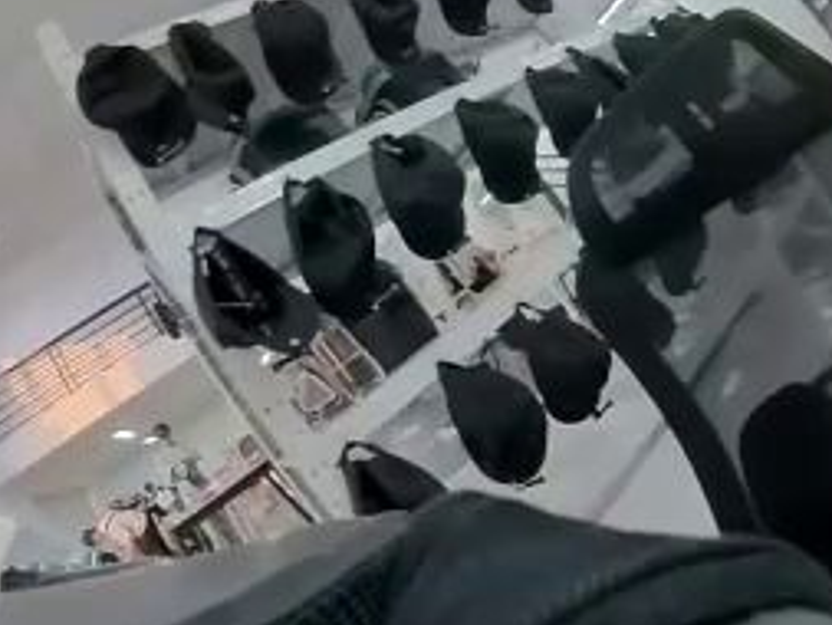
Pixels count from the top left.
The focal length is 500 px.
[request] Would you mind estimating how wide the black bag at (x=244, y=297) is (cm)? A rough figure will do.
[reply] The black bag at (x=244, y=297): about 21 cm.
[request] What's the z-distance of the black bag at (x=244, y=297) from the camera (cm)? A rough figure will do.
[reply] That's 75 cm.
